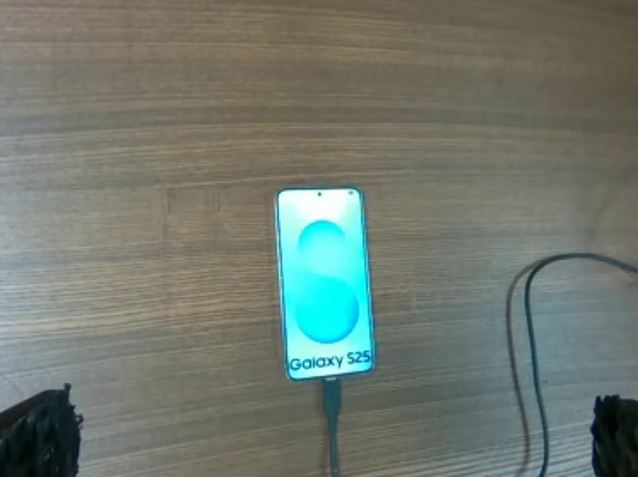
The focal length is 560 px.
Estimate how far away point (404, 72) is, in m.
0.482
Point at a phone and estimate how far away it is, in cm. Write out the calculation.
Position in the image: (320, 214)
Opposite edges: (318, 189), (331, 375)
Span in the image = √((331 - 318)² + (375 - 189)²) = 186 px
True span ≈ 14.4 cm
Distance from the camera = focal length · true span / span in the image = 560 · 14.4 / 186 = 43.4 cm
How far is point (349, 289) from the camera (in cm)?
43.6
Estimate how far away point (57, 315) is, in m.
0.379
